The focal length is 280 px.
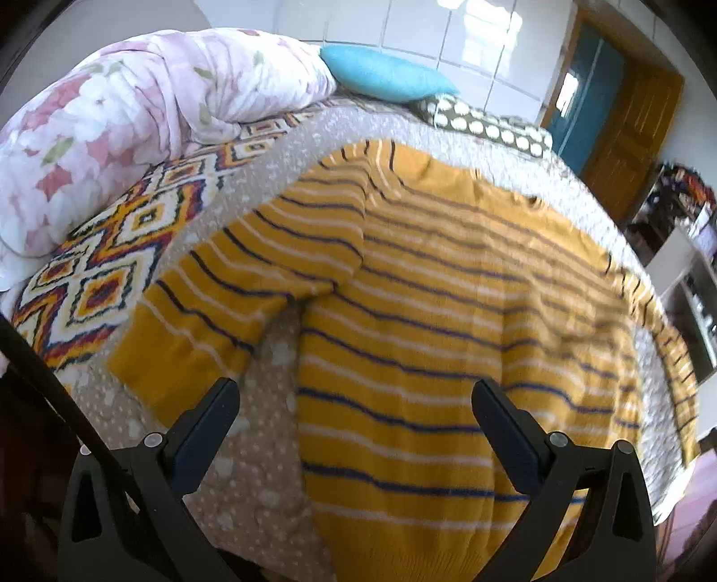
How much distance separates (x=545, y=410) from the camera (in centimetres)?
15.2

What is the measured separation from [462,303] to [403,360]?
8.2 centimetres

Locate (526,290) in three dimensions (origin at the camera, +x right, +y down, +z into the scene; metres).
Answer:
(0.165, -0.010, 0.231)

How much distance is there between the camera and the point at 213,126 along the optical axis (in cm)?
35.4

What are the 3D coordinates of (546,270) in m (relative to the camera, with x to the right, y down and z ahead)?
(0.232, -0.037, 0.277)

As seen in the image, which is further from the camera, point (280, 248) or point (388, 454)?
point (280, 248)

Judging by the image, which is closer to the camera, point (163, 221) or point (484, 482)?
point (484, 482)

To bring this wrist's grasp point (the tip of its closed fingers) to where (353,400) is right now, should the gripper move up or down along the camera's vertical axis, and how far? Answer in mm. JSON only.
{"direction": "down", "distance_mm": 25}

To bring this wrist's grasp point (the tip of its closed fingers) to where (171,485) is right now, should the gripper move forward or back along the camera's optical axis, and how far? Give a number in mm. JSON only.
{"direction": "back", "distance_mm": 84}

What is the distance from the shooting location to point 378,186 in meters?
0.323

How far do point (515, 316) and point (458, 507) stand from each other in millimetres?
164

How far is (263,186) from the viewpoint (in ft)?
1.014

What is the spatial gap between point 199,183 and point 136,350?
0.274 meters

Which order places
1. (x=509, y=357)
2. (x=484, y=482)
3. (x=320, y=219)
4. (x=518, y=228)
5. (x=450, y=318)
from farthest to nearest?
1. (x=518, y=228)
2. (x=320, y=219)
3. (x=450, y=318)
4. (x=509, y=357)
5. (x=484, y=482)

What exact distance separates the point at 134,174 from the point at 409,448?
0.507 meters

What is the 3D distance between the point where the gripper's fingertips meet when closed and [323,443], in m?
0.048

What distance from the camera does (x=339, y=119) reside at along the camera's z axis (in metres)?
0.544

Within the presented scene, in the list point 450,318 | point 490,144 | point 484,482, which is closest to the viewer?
point 484,482

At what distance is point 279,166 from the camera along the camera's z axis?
13.87 inches

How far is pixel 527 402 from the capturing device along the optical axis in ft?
0.517

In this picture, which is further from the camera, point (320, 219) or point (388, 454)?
point (320, 219)

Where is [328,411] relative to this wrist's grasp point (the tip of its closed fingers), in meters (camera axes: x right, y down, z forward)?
(-0.016, 0.029, 0.019)

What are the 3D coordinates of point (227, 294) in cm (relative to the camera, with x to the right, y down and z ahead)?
(-10.0, -0.5, 19.9)

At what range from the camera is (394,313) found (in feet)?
0.700

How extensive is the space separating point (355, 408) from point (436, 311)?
10.7cm

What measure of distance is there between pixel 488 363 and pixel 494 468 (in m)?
0.079

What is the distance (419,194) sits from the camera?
1.101 feet
